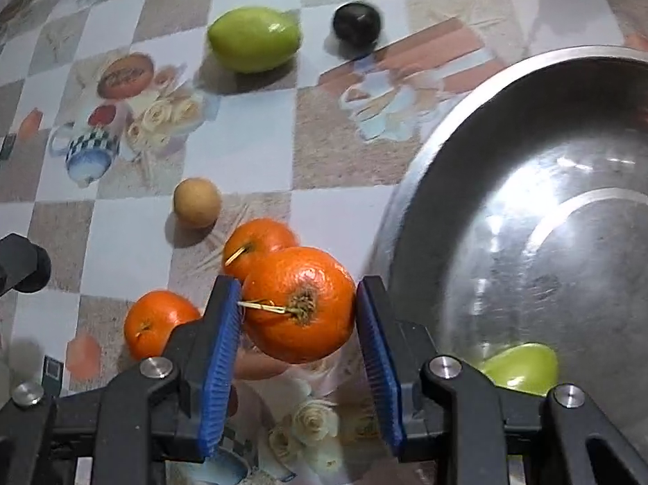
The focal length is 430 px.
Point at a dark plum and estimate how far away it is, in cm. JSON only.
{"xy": [357, 24], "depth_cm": 22.1}
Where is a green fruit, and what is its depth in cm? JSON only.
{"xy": [522, 367], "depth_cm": 13.2}
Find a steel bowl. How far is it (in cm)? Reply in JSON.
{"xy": [634, 350], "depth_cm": 13.7}
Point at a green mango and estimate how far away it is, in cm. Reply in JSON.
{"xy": [253, 38], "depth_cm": 22.4}
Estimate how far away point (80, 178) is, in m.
0.269
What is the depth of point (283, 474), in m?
0.166
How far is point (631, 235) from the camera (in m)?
0.157
